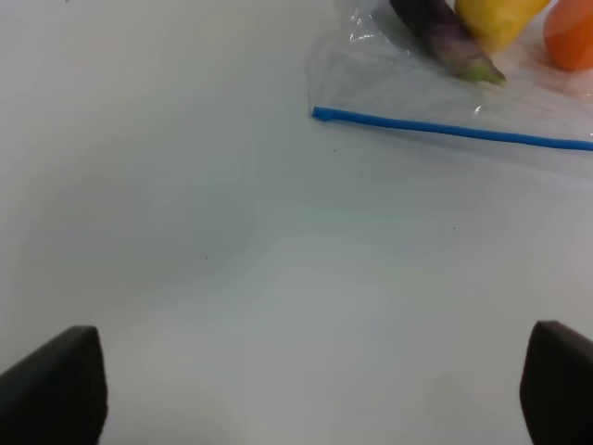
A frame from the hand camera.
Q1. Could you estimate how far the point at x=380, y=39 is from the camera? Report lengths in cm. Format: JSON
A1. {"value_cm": 42.9}

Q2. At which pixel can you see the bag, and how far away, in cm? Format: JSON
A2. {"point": [417, 89], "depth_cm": 40.3}

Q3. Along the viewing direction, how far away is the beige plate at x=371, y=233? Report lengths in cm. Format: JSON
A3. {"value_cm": null}

